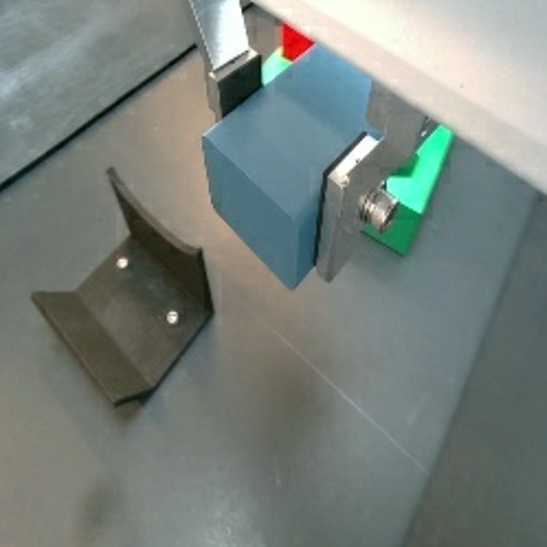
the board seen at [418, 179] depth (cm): 33.8
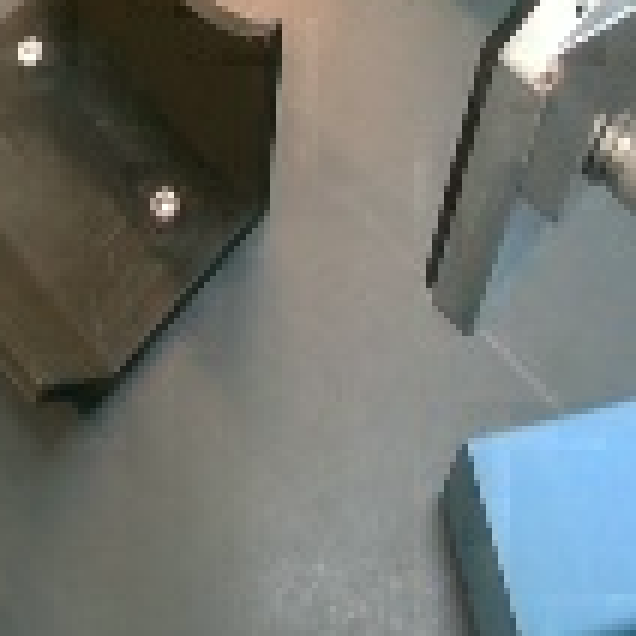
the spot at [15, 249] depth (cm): 31.6
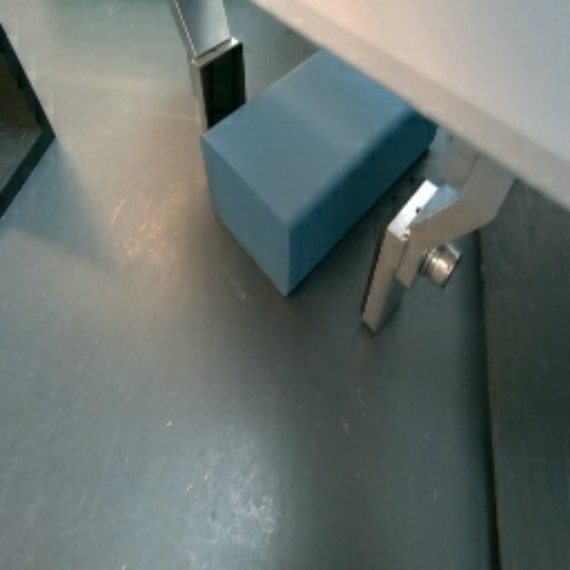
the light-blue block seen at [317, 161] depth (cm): 12.2
